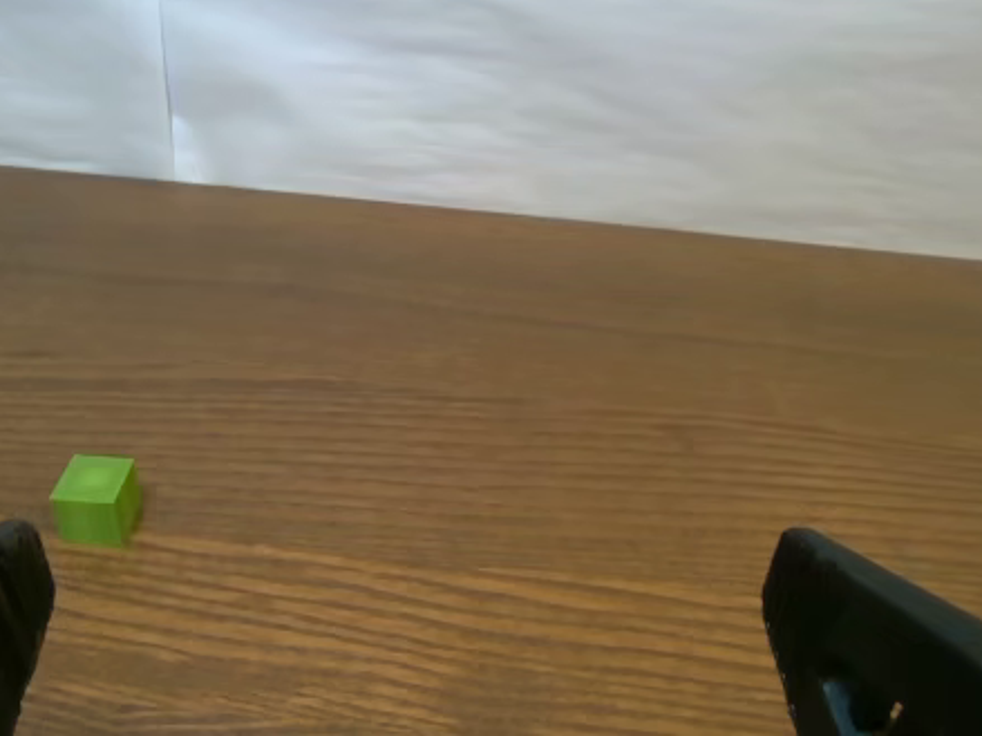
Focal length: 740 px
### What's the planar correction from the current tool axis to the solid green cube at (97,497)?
12.8 cm left, 12.3 cm down

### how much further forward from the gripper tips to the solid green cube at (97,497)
around 15.5 cm

